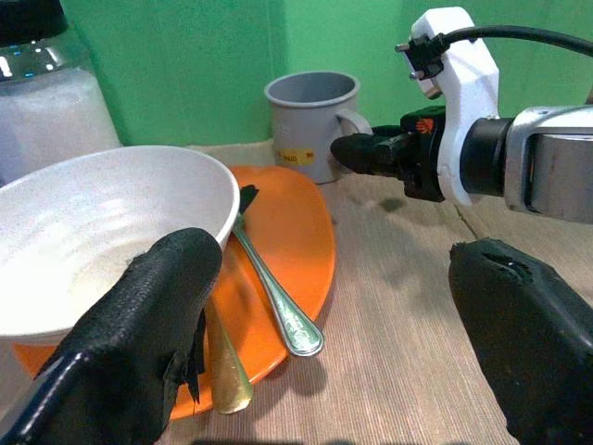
**Question:** Q: distance between the spot at pixel (146, 316) and the spot at pixel (113, 101)? Give it in centimeters. Tell me briefly.
**Answer:** The straight-line distance between the spot at pixel (146, 316) and the spot at pixel (113, 101) is 38.9cm.

**Question:** Q: distance between the spot at pixel (168, 191) and the spot at pixel (392, 356)? Give it in centimeters. Tell me briefly.
**Answer:** The straight-line distance between the spot at pixel (168, 191) and the spot at pixel (392, 356) is 18.4cm.

**Question:** Q: distance between the spot at pixel (547, 280) and the spot at pixel (179, 188)? Give it in centimeters. Tell me briefly.
**Answer:** The straight-line distance between the spot at pixel (547, 280) and the spot at pixel (179, 188) is 23.3cm.

**Question:** Report the depth value at the spot at pixel (179, 188). Give it in centimeters. Tell me briefly.
**Answer:** In camera coordinates, the spot at pixel (179, 188) has a depth of 26.2cm.

